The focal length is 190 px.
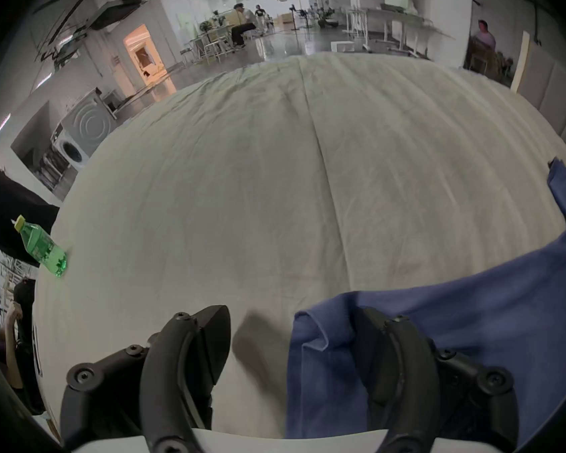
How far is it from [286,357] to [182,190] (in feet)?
0.626

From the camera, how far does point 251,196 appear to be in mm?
167

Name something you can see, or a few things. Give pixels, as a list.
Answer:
- green plastic bottle [42,245]

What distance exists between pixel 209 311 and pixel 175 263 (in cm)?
7.5

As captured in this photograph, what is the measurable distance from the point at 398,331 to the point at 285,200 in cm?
12.4

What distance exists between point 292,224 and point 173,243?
0.372ft

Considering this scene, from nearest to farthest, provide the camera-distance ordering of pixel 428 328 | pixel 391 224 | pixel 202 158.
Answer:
1. pixel 428 328
2. pixel 391 224
3. pixel 202 158

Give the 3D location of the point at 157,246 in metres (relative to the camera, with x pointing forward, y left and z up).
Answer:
(0.164, 0.125, -0.020)

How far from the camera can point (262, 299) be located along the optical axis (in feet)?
0.401

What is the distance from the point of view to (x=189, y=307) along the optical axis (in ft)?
0.420

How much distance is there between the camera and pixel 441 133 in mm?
164

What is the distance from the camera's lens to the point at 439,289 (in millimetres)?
96

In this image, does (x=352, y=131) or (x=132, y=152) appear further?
(x=132, y=152)

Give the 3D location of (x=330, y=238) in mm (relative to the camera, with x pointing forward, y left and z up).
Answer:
(133, -34, -9)

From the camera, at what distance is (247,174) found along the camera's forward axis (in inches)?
7.17

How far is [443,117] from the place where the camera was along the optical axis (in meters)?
0.179

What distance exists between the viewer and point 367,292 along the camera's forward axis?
11.0 centimetres

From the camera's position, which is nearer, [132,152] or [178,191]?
[178,191]
